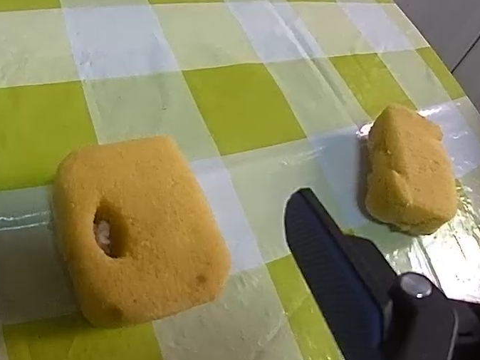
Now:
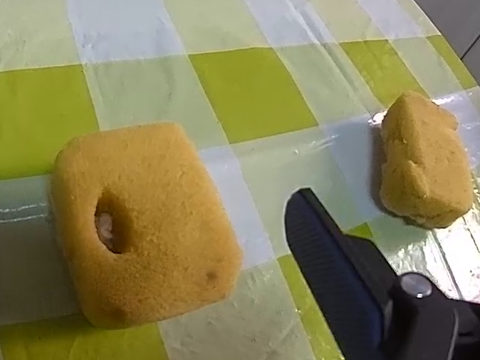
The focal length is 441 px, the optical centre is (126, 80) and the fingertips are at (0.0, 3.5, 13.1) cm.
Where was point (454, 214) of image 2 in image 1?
[437, 222]
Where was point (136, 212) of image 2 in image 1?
[131, 219]
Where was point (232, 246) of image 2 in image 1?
[221, 250]
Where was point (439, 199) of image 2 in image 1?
[421, 207]
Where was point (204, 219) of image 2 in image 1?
[194, 225]
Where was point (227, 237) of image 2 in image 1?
[216, 242]
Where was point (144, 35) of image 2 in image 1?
[139, 52]
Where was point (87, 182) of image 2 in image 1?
[86, 190]
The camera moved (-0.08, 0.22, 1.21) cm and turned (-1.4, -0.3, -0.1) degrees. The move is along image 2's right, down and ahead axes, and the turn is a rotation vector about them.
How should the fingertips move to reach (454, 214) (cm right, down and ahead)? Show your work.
In image 1: (437, 222)
Lens distortion: too large to triangulate
Depth: about 16.3 cm
Right of the camera: about 15.9 cm
Down from the camera: about 6.5 cm
From the fingertips = (right, down, depth) - fingertips = (15.9, 6.5, 16.3) - (0.0, 3.5, 13.1) = (15.9, 3.0, 3.2) cm
Between the fingers? no
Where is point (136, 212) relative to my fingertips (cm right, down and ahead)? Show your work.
In image 1: (131, 219)
Lens distortion: small
With the camera's turn undone = (131, 219) rotated by (1.4, 0.3, 0.1) degrees = (133, 207)
Shift in y = 207 - 212 = -5 px, too small to triangulate
Depth: about 13.7 cm
Right of the camera = (x - centre x) * depth / focal length = (136 - 126) * 13.7 / 441 = 0.3 cm
Down from the camera = (y - centre y) * depth / focal length = (212 - 80) * 13.7 / 441 = 4.1 cm
From the fingertips = (right, down, depth) - fingertips = (0.3, 4.1, 13.7) - (0.0, 3.5, 13.1) = (0.3, 0.6, 0.6) cm
Between the fingers? yes
